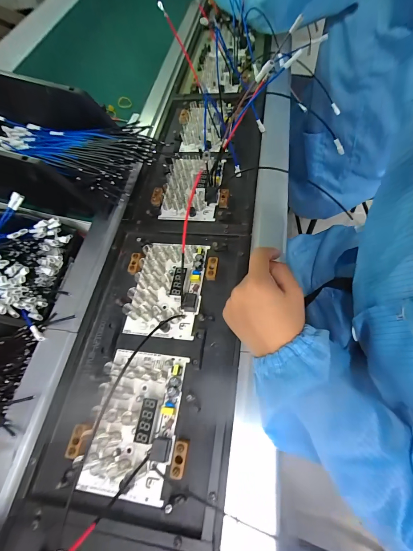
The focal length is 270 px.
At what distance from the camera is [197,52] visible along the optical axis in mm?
699

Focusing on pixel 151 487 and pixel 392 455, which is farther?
pixel 151 487

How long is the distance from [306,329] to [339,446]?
0.11 m

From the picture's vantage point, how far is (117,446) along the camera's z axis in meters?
0.28

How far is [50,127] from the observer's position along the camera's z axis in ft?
1.47

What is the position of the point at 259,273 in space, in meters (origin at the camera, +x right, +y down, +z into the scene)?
(0.051, -0.001, 0.249)

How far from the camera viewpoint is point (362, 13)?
0.52 metres

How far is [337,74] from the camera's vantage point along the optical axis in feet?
1.95

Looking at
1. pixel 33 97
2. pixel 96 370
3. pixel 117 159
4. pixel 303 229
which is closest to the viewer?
pixel 96 370

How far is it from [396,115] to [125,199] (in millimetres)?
679

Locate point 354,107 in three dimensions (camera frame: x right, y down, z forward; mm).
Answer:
(354, -401, 617)

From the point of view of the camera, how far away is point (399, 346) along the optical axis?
221 millimetres

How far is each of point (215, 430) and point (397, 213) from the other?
286 millimetres

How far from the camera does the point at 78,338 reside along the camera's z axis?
34.1 cm

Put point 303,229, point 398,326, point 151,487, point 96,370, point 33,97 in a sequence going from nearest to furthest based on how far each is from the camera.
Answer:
point 398,326 → point 151,487 → point 96,370 → point 33,97 → point 303,229

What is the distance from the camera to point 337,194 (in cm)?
78.0

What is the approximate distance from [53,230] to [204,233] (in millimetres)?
223

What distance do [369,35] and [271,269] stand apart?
0.62 meters

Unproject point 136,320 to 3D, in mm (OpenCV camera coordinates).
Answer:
(-87, 57, 343)

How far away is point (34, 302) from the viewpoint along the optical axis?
0.38m

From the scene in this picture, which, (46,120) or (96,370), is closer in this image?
(96,370)

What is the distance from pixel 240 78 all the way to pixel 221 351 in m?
0.59
